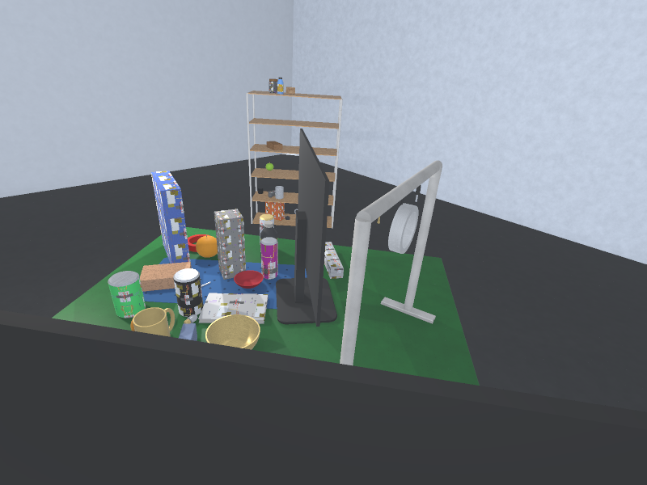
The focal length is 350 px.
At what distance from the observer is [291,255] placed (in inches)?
51.83

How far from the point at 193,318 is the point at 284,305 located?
250 millimetres

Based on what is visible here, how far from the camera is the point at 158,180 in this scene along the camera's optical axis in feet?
3.712

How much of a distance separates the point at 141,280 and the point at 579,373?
2.035 meters

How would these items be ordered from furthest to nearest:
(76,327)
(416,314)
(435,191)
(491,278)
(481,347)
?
(491,278) → (481,347) → (416,314) → (435,191) → (76,327)

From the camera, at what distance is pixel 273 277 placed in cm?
116.3

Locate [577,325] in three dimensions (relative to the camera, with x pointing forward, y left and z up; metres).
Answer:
(2.115, -1.520, -0.497)

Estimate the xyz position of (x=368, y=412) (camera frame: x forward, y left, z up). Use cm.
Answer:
(35.1, -4.5, -16.9)

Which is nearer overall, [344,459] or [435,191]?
[344,459]

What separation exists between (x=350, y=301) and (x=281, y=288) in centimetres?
54.9

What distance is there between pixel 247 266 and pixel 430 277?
64.0 cm

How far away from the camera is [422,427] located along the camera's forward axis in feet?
1.142

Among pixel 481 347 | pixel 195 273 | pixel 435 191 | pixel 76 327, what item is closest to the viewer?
pixel 76 327

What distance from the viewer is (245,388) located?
362 mm

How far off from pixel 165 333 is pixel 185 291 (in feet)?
0.442

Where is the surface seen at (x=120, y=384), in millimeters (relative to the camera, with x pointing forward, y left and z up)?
(391, 224, -157)

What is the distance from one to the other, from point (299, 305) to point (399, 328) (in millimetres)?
291

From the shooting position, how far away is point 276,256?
1137mm

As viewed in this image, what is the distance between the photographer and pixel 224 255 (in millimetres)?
1109

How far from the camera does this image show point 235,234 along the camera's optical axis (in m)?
1.097

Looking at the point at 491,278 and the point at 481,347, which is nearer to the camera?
the point at 481,347

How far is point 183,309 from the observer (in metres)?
0.959

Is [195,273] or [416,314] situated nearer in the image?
[195,273]
